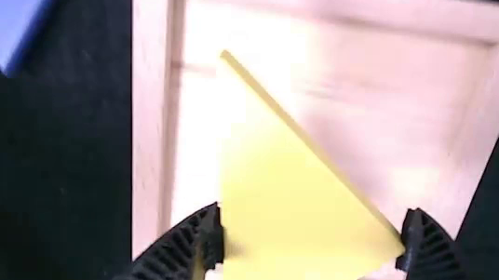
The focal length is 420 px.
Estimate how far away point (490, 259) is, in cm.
17.4
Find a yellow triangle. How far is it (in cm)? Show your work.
Position in the image: (305, 236)
Opposite edges: (220, 202), (367, 200)
Apparent size = sqrt((367 - 220)^2 + (202 - 200)^2) = 147 px
True size: about 3.9 cm
Distance from the camera = focal length * true size / apparent size = 420 * 3.9 / 147 = 11.1 cm
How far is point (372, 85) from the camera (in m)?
0.142
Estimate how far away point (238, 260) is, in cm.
12.2
